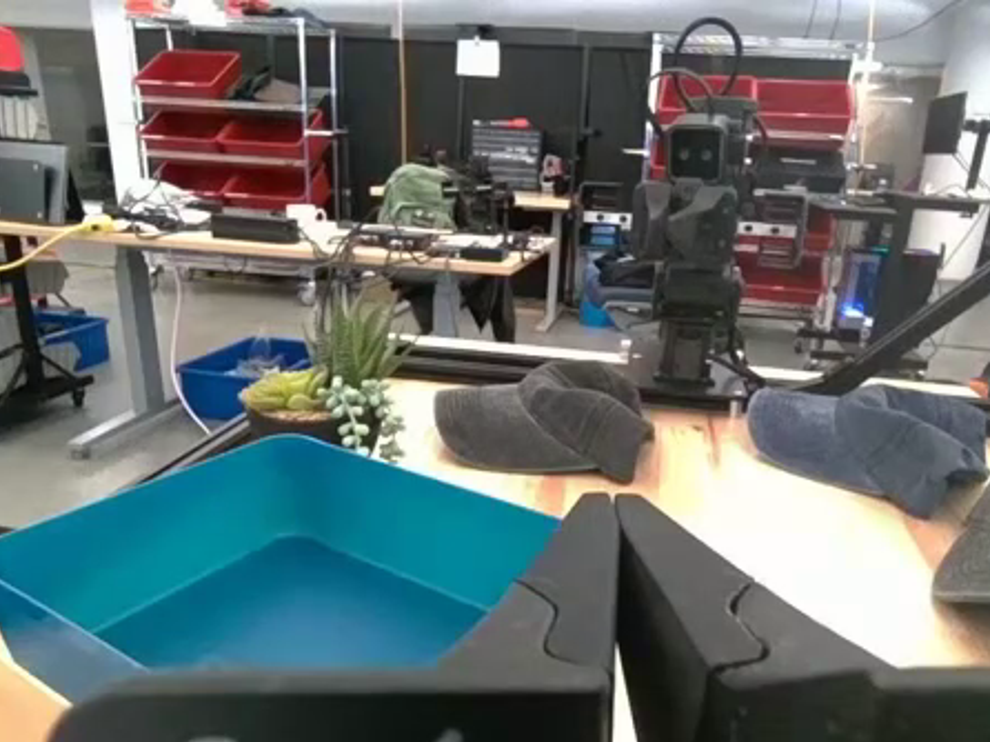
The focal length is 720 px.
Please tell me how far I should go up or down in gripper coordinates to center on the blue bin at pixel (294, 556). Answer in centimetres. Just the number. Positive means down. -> 18.8
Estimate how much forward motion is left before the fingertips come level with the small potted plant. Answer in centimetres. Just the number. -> 39.3
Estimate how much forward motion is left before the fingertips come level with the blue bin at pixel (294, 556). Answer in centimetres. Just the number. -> 29.7
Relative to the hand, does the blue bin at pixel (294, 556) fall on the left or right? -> left
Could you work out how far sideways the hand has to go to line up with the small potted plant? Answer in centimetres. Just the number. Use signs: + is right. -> -17.1
